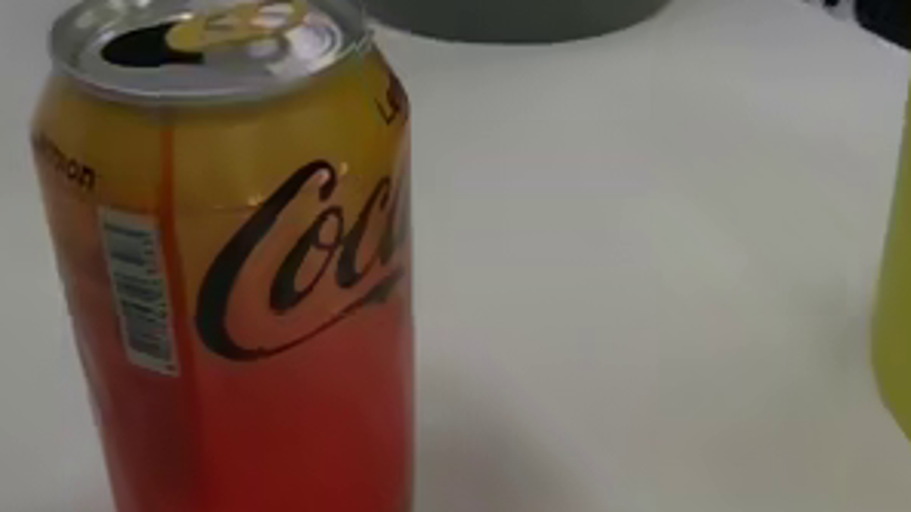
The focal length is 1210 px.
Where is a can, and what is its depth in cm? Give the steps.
Pixel: (234, 301)
Edges: (65, 297), (408, 291)
Apparent span = sqrt((408 - 65)**2 + (297 - 291)**2) = 343 px
Physical span ~ 6.1 cm
Distance = focal length * physical span / apparent span = 1210 * 6.1 / 343 = 21.5 cm
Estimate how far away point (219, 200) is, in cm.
18.7
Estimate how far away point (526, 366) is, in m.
0.325
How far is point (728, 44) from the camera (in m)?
0.483
